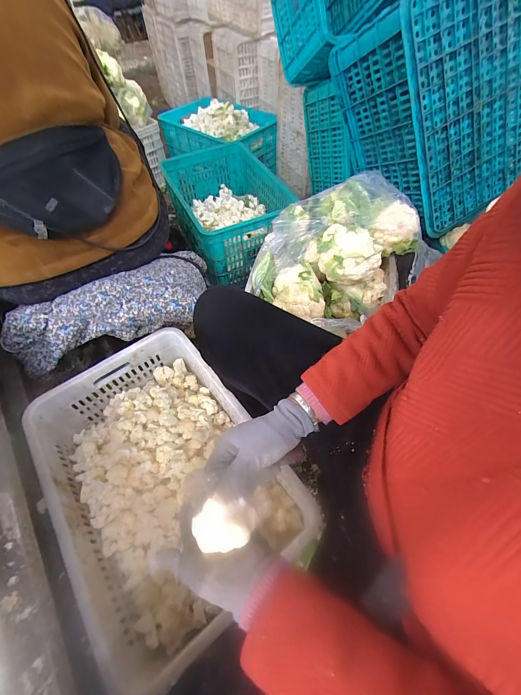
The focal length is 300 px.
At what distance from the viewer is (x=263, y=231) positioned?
108.9 cm

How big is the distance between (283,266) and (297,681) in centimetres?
73.2

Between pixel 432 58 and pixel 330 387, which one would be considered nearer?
pixel 330 387

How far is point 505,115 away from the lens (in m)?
0.73

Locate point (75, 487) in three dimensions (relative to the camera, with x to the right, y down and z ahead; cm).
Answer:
(-36.2, 27.3, 58.3)

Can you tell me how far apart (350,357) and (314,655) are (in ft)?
0.90

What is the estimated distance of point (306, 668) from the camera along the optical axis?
0.796ft

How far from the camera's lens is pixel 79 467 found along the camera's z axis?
0.63m

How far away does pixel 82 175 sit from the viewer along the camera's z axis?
1.696 feet

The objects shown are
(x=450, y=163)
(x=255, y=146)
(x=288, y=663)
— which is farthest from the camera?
(x=255, y=146)

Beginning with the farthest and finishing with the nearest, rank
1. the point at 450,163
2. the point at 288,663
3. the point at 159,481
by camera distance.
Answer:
the point at 450,163
the point at 159,481
the point at 288,663

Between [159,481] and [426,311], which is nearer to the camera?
[426,311]

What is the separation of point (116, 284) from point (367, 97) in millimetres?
758

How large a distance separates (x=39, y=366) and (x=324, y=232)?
748 mm

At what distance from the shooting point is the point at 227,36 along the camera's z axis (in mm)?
1831

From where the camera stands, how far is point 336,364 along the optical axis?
1.187 feet

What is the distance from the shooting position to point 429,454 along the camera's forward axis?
0.18 meters

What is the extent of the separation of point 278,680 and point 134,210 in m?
0.73

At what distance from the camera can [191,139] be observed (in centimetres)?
150.3

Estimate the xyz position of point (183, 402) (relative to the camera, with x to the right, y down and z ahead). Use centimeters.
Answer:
(-17.9, 12.9, 69.5)

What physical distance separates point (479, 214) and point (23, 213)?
3.470ft

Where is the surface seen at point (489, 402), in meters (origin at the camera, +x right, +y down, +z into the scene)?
(0.123, 0.029, 0.160)

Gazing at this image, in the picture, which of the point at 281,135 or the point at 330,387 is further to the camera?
the point at 281,135
